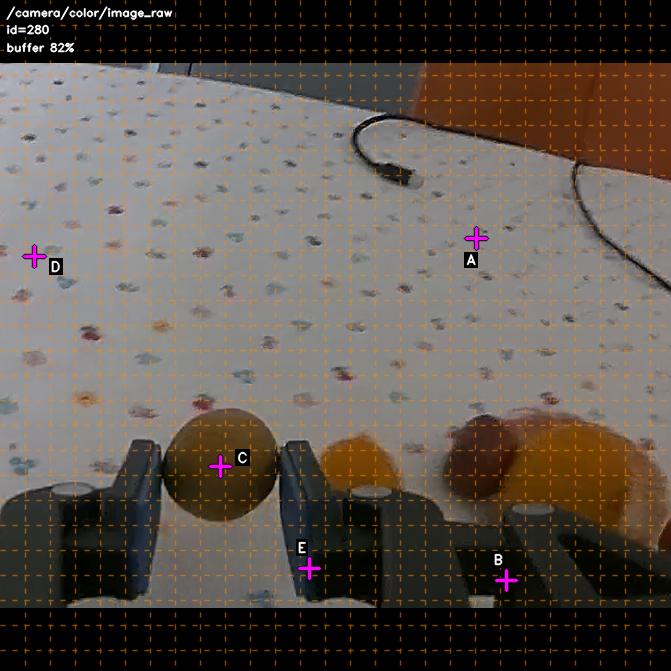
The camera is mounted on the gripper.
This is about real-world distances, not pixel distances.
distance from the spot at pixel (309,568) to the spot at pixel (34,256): 20.9 cm
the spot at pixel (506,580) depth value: 9.8 cm
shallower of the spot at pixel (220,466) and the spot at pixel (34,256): the spot at pixel (220,466)
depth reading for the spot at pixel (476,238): 40.3 cm
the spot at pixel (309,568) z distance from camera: 10.3 cm
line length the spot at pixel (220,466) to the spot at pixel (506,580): 7.0 cm
